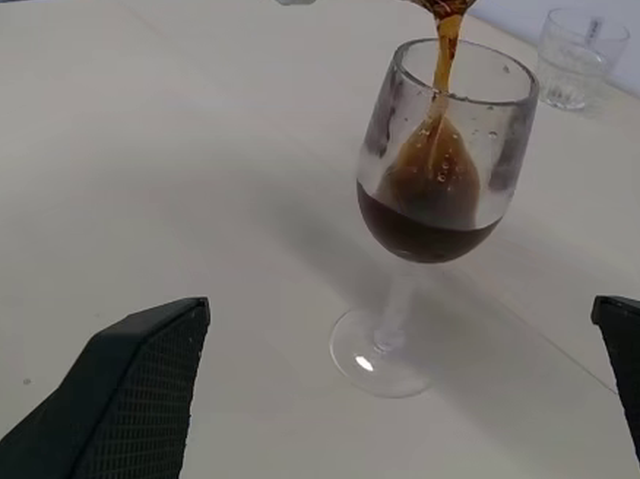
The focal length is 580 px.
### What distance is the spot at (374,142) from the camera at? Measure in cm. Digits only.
26

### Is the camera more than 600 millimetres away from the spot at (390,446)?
Nope

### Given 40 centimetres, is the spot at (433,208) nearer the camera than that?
Yep

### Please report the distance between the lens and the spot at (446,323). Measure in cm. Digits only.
37

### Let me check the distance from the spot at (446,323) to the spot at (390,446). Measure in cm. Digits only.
10

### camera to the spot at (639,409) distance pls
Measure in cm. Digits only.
9

